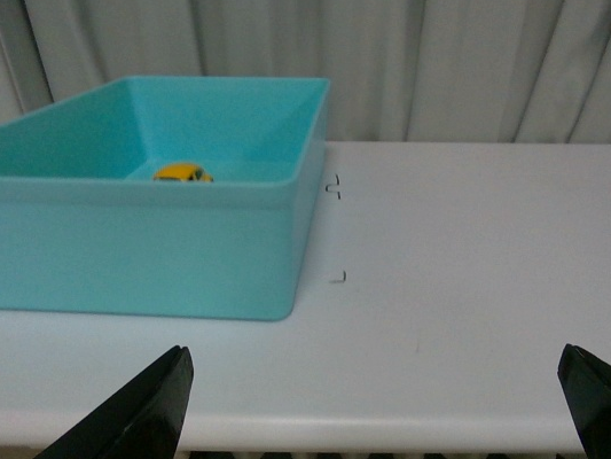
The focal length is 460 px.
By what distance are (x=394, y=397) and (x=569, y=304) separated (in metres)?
0.181

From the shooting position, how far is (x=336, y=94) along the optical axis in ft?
1.995

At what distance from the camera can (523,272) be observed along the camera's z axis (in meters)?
0.391

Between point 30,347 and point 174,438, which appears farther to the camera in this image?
point 30,347

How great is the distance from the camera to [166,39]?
0.587 meters

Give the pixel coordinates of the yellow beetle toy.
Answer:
(181, 174)

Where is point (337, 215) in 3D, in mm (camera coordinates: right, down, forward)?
(34, -15, 487)

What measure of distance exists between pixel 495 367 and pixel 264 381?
152 mm

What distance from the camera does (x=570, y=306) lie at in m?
0.349

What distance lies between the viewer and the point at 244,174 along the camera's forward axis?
57.2 cm

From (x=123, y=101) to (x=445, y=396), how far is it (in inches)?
19.12

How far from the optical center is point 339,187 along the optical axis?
0.552 m

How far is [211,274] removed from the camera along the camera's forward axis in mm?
311

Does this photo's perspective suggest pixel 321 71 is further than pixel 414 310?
Yes

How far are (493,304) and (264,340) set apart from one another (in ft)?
0.593

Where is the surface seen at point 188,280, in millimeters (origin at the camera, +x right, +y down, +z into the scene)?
(-80, 35, 316)

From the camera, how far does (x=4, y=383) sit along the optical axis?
0.295 m

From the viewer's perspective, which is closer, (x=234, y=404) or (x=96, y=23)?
(x=234, y=404)
